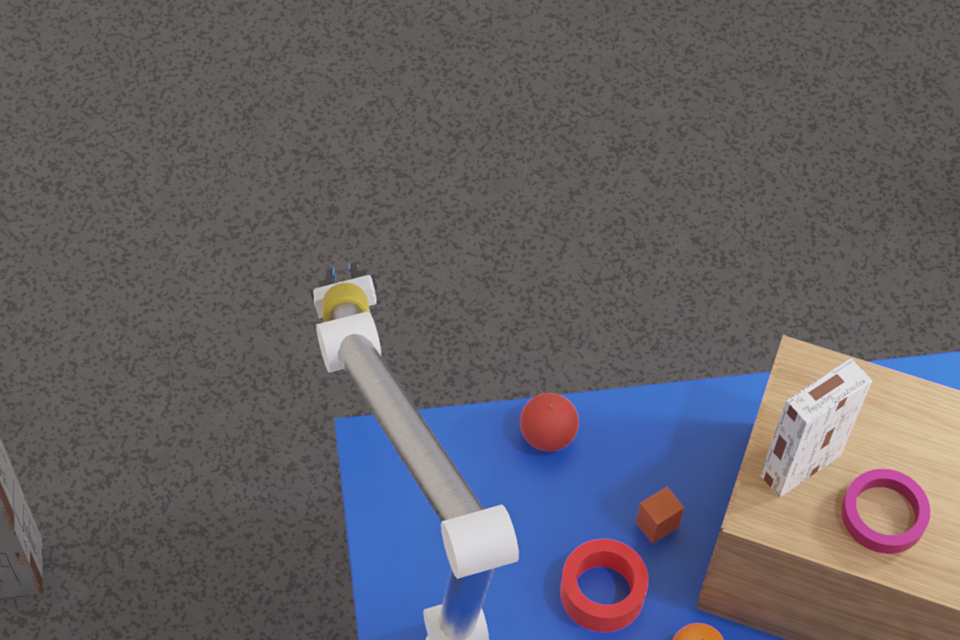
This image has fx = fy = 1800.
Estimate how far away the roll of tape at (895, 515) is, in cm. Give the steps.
Actual span ≈ 10.0 cm
Opposite edges: (847, 492), (924, 530)
Span in pixels = sqrt((924 - 847)^2 + (530 - 492)^2) = 86 px
Depth = focal length * actual span / span in pixels = 1800 * 10.0 / 86 = 209.3 cm
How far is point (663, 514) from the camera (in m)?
2.364
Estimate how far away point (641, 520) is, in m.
2.399
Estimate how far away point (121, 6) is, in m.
3.940
